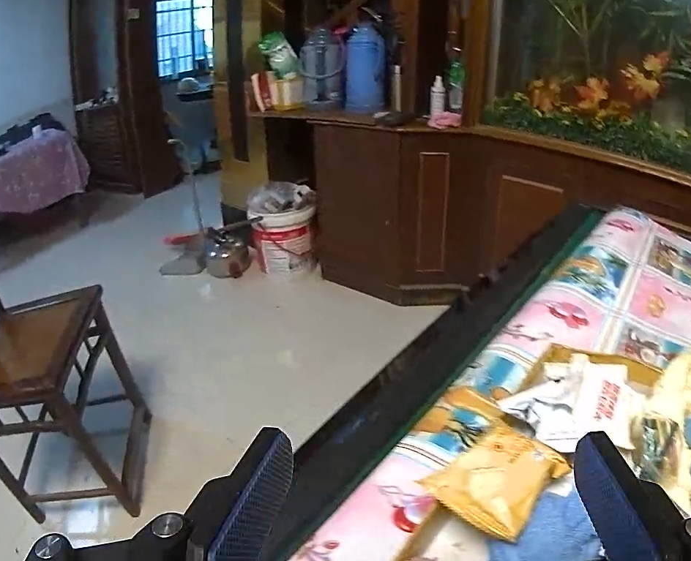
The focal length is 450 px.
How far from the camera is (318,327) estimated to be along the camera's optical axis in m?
1.74

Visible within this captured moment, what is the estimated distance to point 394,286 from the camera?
5.858 ft

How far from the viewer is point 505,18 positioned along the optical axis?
4.267 feet

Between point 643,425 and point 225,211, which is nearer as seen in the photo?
point 643,425

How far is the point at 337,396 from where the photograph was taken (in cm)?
141.3

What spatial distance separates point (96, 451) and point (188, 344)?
80.2cm

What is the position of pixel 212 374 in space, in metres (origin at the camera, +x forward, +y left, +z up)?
(1.542, 0.482, -0.319)

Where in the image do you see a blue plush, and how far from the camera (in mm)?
(532, 549), 190 mm

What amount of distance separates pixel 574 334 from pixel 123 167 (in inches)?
153.03

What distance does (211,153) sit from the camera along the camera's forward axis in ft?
12.80

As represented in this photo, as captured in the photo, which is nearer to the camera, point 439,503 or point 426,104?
point 439,503

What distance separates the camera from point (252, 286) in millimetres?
2036

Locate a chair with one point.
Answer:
(27, 374)

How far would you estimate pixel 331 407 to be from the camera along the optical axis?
1.37m

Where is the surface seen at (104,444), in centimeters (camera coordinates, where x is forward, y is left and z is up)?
(121.7, 78.7, -48.1)

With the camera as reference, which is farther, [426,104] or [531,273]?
[426,104]

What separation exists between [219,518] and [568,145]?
1474 millimetres

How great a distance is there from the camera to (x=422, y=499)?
27.5 centimetres

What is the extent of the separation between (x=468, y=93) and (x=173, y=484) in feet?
5.08
